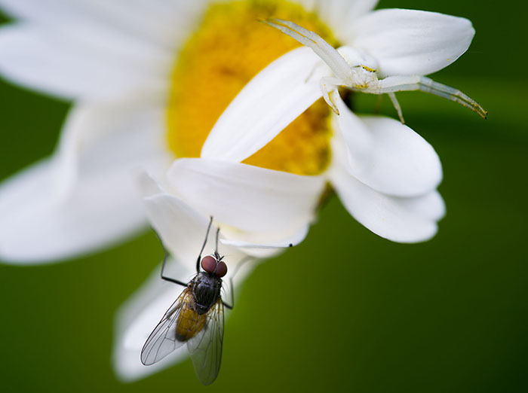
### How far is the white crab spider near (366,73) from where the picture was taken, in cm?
8.2 cm

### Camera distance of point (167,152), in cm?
11.2 cm

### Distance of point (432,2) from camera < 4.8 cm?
no

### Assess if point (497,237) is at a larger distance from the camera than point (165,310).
yes

